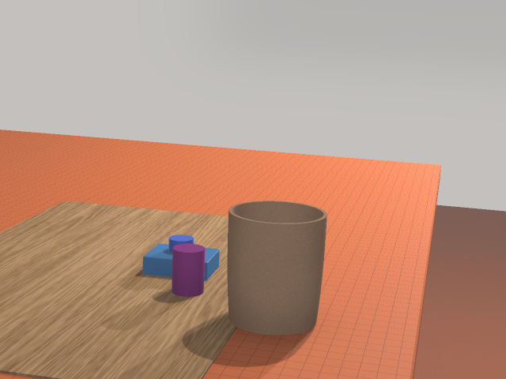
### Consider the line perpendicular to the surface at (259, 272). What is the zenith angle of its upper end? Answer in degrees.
About 88 degrees.

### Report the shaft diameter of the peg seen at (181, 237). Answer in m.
About 0.027 m.

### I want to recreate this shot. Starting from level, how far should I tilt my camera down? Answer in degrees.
About 12 degrees.

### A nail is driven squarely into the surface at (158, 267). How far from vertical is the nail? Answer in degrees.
About 90 degrees.

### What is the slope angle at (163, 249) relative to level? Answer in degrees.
About 0 degrees.

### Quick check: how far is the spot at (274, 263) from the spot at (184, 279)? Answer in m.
About 0.139 m.

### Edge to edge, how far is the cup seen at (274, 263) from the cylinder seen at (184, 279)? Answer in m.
About 0.049 m.

